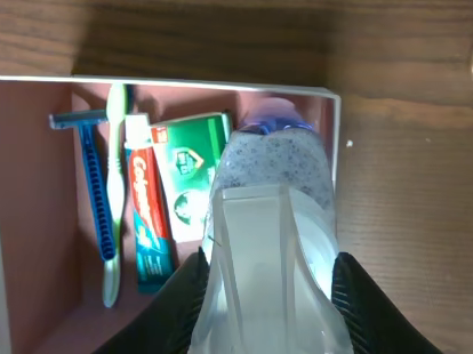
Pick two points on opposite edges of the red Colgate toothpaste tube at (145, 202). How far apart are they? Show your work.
Real span ≈ 2.1 cm
Opposite edges: (134, 204), (162, 201)
Span in the image = √((162 − 134)² + (204 − 201)²) = 28 px
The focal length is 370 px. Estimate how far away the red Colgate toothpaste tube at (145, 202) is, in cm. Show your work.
Distance from the camera = focal length × real span / span in the image = 370 × 2.1 / 28 = 27.8 cm
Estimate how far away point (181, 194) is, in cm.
25.5
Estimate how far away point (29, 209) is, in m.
0.234
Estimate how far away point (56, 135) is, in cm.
25.8
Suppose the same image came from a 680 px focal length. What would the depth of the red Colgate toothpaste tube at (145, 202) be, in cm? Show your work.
Distance from the camera = focal length × real span / span in the image = 680 × 2.1 / 28 = 51.0 cm
